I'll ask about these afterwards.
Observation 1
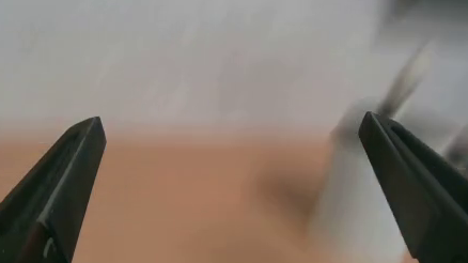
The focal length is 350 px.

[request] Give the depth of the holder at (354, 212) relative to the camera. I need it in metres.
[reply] 0.525
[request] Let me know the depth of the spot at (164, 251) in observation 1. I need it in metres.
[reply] 0.487
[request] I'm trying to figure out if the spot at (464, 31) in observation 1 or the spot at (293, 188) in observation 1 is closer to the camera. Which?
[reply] spot at (293, 188) in observation 1
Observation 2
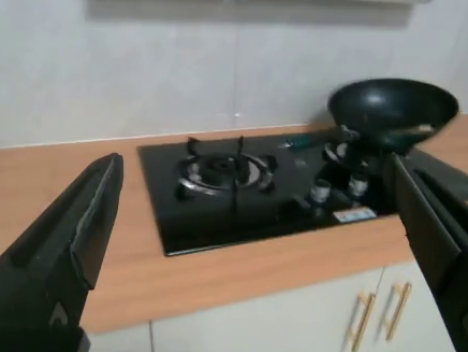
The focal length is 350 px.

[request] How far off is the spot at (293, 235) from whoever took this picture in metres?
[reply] 0.606
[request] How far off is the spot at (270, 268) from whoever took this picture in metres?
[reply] 0.546
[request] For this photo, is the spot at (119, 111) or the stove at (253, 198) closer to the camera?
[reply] stove at (253, 198)
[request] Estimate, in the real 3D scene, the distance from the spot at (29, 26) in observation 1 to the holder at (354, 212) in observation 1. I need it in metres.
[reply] 0.786
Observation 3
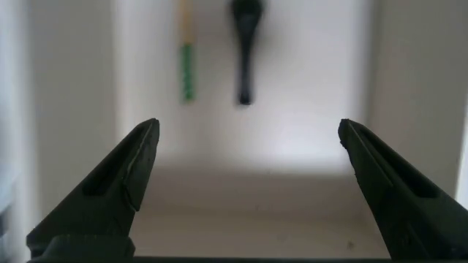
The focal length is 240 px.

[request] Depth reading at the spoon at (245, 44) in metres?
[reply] 0.299
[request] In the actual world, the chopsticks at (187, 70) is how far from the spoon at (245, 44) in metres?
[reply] 0.081
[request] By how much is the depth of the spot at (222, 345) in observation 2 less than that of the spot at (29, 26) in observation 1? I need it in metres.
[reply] 0.179
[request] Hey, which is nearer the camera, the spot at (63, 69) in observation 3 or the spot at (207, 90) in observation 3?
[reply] spot at (63, 69) in observation 3
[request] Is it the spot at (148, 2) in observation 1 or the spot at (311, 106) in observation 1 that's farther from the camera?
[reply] spot at (311, 106) in observation 1
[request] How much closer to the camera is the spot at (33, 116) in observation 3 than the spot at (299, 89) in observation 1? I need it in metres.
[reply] 0.828
